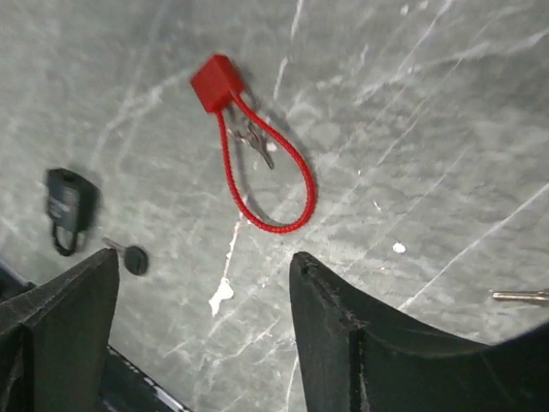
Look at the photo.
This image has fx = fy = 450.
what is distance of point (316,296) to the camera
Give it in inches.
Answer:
4.0 inches
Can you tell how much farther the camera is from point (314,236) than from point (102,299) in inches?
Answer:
8.0 inches
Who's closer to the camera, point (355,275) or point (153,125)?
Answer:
Point (355,275)
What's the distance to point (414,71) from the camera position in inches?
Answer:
11.0 inches
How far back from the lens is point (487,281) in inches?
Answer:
10.9 inches
